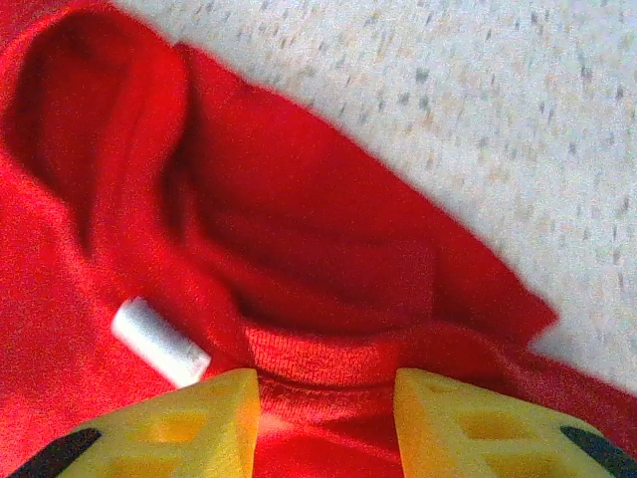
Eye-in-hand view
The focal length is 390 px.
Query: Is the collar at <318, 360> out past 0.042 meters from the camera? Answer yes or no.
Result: Yes.
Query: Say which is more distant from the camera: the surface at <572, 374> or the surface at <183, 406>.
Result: surface at <572, 374>
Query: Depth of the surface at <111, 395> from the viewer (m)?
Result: 0.113
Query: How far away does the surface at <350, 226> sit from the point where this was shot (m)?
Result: 0.121
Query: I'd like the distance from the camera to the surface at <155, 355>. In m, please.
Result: 0.103
